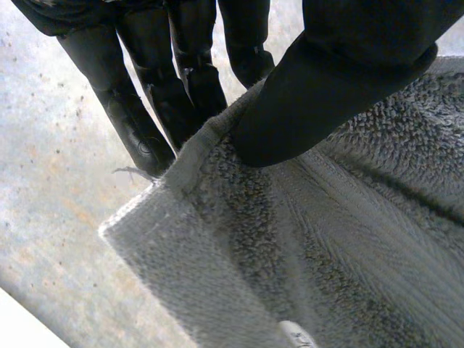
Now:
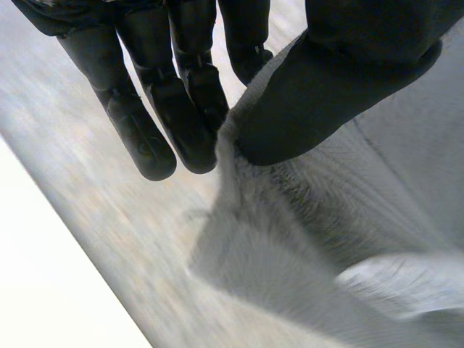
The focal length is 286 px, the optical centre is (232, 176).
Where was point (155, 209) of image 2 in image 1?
[88, 254]
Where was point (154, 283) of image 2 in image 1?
[95, 319]
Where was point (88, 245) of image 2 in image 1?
[24, 298]
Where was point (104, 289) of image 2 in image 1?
[47, 335]
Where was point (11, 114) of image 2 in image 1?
out of view
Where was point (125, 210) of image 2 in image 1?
[59, 259]
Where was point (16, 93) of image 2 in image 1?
out of view
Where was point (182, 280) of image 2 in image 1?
[121, 311]
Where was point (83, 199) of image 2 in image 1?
[14, 256]
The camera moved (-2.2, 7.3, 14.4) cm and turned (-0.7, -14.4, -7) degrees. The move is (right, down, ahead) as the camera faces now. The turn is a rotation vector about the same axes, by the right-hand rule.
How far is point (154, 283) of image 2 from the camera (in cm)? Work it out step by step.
Same point in image 1: (95, 319)
Lens distortion: small
With the camera's turn undone = (95, 319) rotated by (0.7, 14.4, 7) degrees = (162, 291)
Shift in x = 162 - 154 = 8 px, too small to triangulate
Depth: about 54.4 cm
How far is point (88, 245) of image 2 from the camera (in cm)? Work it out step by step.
Same point in image 1: (24, 298)
Lens distortion: small
With the camera's turn undone = (24, 298) rotated by (0.7, 14.4, 7) degrees = (108, 259)
Shift in x = 108 - 88 = 20 px
Pixels from centre = 108 - 232 = -124 px
Depth = (focal length * move right - pixels from centre * move ahead) / shift = (286 * (-2.2) - (-124) * 14.4) / 20 = (-629.2 - (-1785.6)) / 20 = 1156.4 / 20 = 57.8 cm
